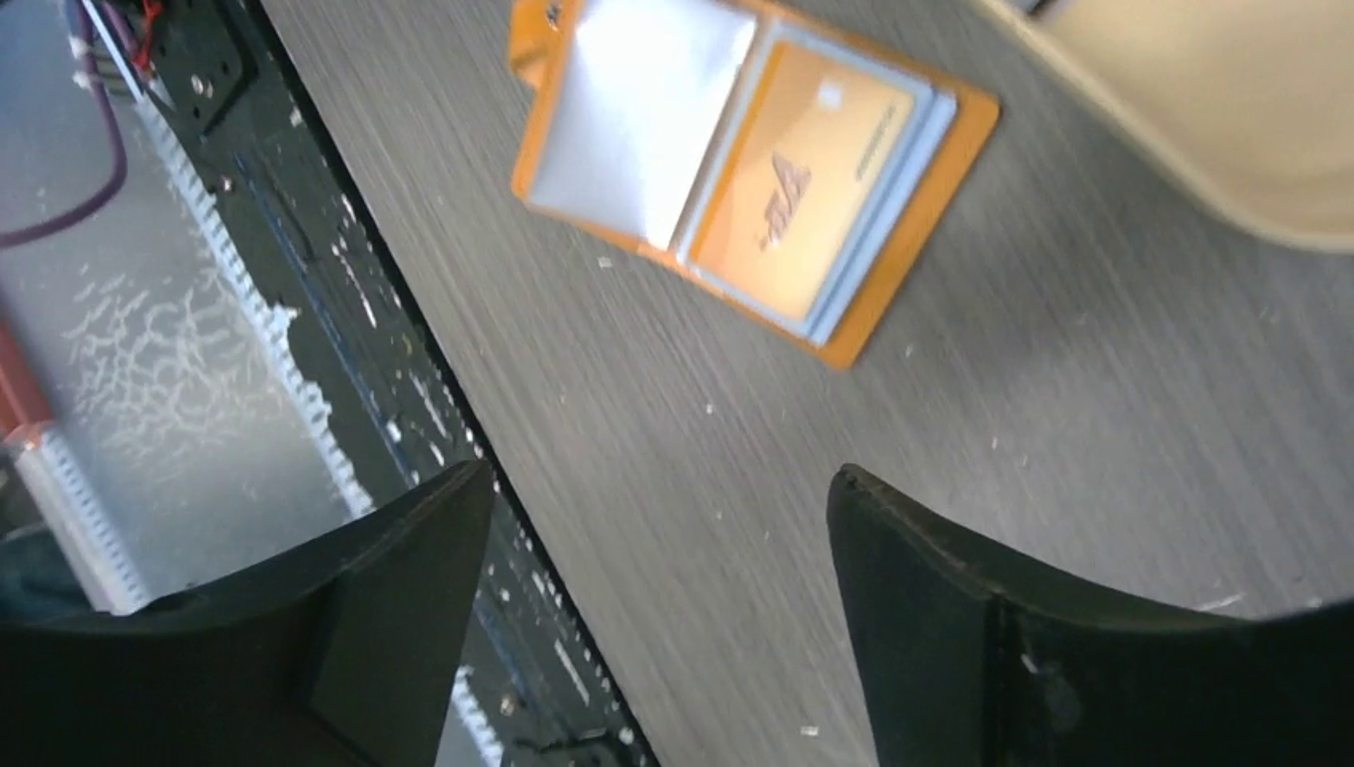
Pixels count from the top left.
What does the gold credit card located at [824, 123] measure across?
5 centimeters
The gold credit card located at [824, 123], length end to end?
9 centimeters
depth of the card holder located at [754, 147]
25 centimeters
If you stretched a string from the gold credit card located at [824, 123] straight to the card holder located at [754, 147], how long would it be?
3 centimeters
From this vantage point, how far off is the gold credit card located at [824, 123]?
23 centimeters
